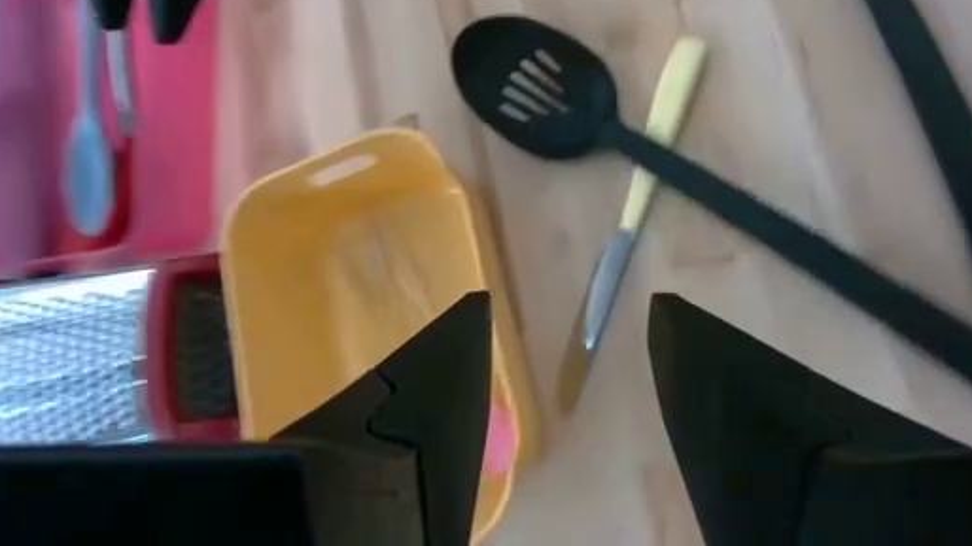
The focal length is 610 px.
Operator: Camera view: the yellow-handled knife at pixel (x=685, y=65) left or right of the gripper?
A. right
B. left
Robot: A
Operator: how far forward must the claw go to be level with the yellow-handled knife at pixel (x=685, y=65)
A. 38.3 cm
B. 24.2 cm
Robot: B
